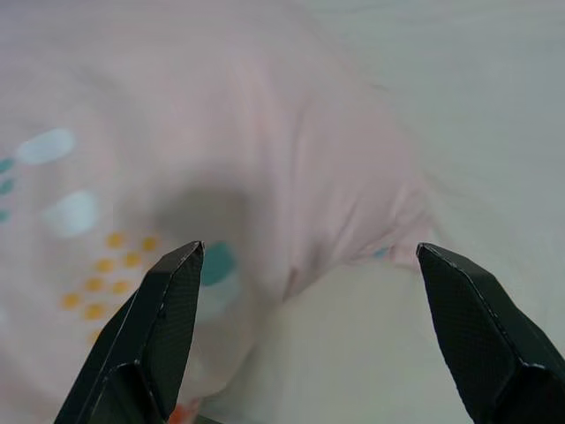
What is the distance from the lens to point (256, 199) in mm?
181

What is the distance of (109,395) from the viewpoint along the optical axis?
2.51 inches

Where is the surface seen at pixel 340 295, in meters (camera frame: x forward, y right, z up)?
(0.294, 0.046, -0.073)

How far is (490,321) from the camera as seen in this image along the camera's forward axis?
7.6cm

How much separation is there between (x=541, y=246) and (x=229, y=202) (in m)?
0.281

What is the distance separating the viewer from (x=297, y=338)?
28.6 centimetres

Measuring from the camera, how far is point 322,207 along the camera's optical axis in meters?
0.210

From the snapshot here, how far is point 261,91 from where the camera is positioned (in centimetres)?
18.9

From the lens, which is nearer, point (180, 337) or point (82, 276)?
point (180, 337)

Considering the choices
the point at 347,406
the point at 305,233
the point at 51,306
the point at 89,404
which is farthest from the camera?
the point at 347,406

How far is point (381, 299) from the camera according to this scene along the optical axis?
292 mm

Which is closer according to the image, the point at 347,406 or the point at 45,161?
the point at 45,161

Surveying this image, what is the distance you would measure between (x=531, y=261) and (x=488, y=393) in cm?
28.0

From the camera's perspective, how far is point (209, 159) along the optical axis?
6.77 inches

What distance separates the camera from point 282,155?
191mm

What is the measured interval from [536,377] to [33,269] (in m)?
0.174

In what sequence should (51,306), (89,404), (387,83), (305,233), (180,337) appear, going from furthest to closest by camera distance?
(387,83), (305,233), (51,306), (180,337), (89,404)

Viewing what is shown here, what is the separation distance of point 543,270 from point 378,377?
0.543 feet

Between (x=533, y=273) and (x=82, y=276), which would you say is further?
(x=533, y=273)

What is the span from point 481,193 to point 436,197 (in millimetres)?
42

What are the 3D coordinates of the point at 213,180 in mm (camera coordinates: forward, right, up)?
(172, -35, 13)

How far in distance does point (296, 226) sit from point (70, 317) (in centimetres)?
11.4

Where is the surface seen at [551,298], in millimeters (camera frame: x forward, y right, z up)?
(288, 217, -74)
